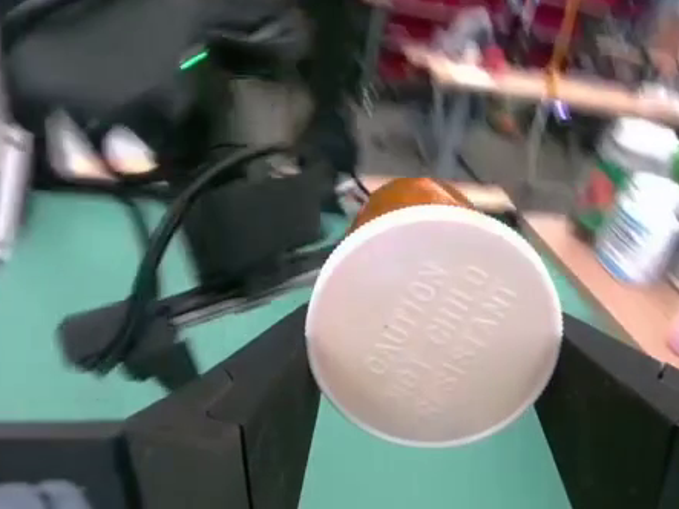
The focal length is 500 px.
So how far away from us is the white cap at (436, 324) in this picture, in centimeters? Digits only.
8.6
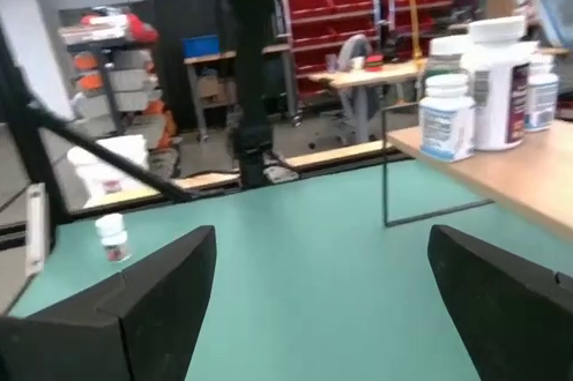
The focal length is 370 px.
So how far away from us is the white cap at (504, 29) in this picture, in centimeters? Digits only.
35.5
